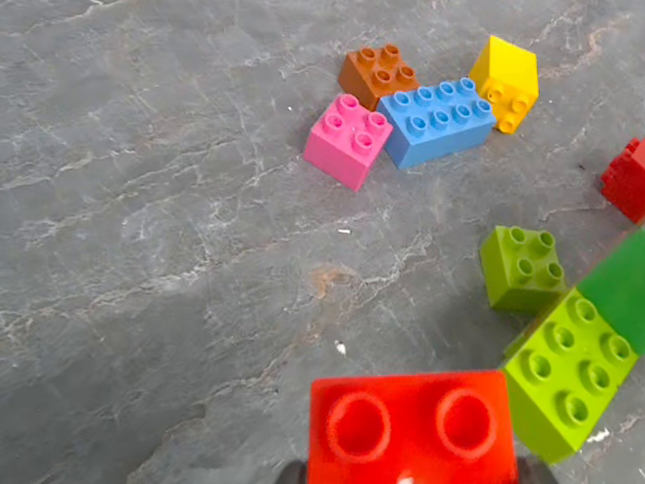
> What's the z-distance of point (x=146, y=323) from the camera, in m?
Roughly 0.220 m.
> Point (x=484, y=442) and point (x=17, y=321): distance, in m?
Roughly 0.175 m.
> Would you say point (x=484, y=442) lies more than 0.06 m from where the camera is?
Yes.
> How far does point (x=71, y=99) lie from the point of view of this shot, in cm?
Roughly 26.0 cm.
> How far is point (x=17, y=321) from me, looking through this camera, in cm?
Roughly 21.0 cm.
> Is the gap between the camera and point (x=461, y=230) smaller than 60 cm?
Yes.
